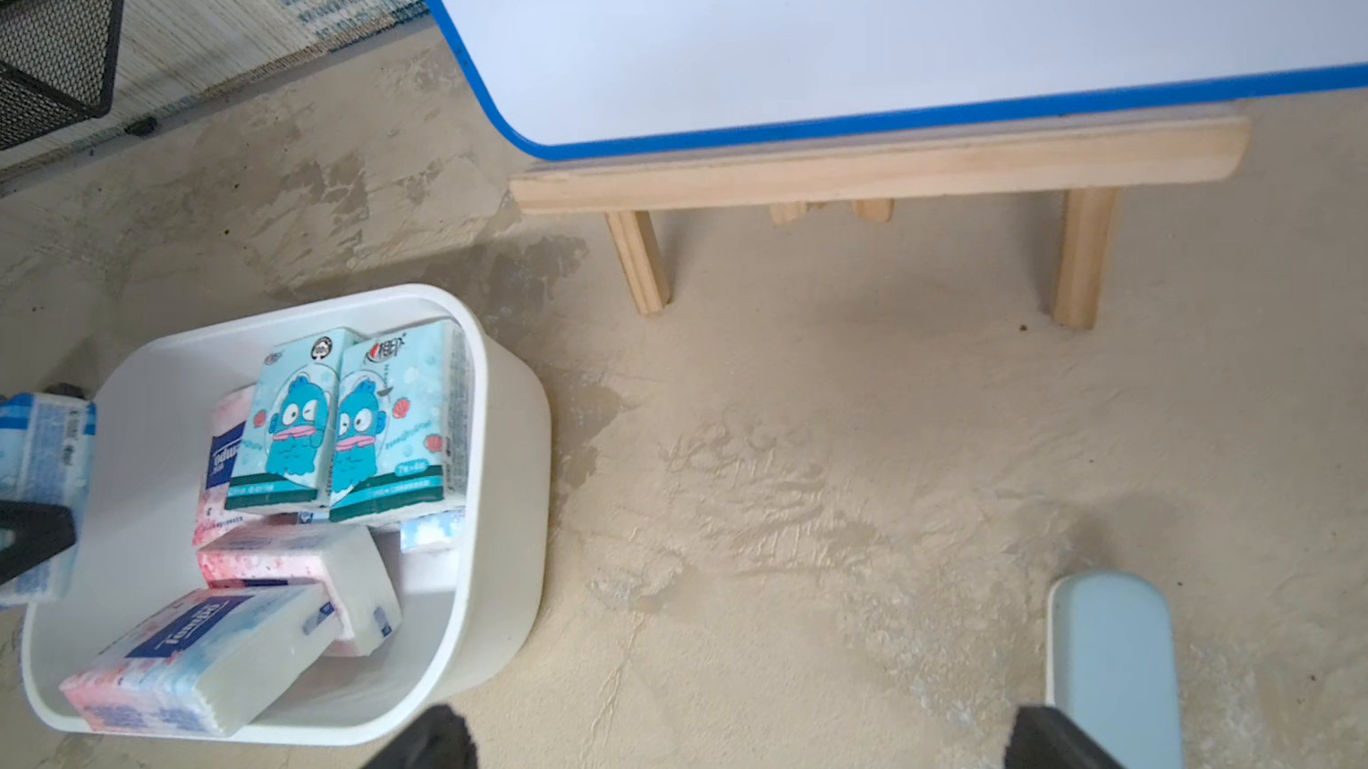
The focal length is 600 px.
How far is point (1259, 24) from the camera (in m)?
0.144
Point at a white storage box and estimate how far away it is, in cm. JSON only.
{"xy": [471, 592], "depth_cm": 21.3}
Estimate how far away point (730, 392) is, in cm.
27.2
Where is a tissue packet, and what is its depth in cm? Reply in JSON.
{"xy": [405, 391], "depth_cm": 25.0}
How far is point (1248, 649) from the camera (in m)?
0.194
